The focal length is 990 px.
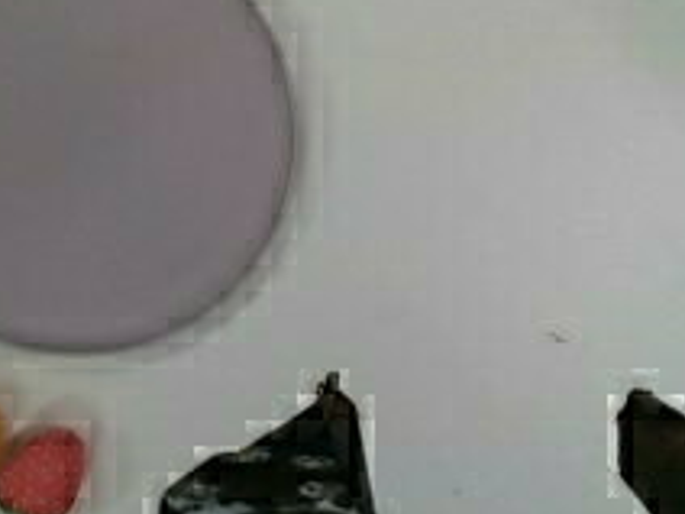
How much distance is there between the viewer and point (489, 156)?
532 millimetres

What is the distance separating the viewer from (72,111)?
498mm

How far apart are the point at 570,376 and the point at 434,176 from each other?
12.9cm

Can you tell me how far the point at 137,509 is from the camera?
0.516 metres

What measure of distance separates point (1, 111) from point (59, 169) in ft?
0.133

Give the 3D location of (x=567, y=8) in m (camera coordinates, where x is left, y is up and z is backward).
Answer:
(-0.119, 0.132, -0.535)

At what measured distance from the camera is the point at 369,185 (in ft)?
1.736

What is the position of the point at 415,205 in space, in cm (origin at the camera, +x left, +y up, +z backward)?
(-3.8, 2.7, -53.0)

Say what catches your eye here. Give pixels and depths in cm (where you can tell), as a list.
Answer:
- round lilac plate (69, 121): 49.8 cm
- small strawberry (37, 473)

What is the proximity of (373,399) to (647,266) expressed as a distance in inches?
6.45

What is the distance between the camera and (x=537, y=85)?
1.751ft

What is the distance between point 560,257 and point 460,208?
0.196ft

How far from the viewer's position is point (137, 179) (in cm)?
50.3

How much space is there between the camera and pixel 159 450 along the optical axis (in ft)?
1.700

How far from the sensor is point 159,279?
1.648 ft
